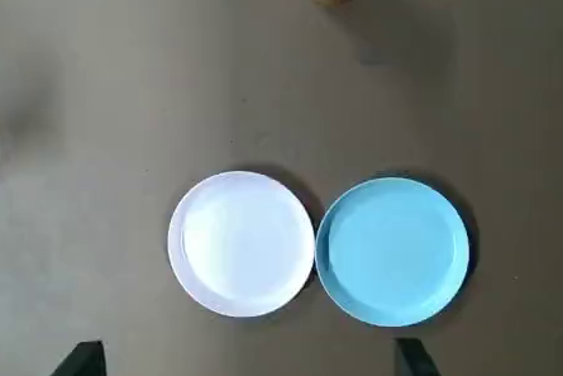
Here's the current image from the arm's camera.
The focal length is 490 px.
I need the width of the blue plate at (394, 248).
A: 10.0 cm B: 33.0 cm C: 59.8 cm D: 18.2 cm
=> D: 18.2 cm
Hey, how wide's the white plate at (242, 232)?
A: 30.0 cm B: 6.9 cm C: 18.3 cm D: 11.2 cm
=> C: 18.3 cm
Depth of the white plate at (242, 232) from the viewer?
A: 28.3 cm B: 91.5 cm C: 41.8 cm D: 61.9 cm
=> D: 61.9 cm
